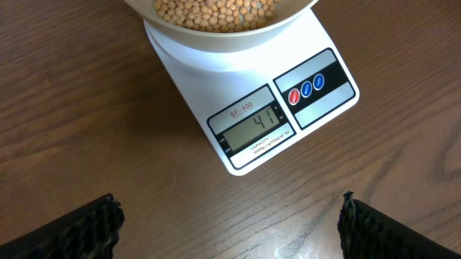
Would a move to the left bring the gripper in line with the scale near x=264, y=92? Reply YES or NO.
NO
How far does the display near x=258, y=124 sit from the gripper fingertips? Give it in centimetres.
12.9 cm
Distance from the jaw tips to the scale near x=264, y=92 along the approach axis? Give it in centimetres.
13.9 cm
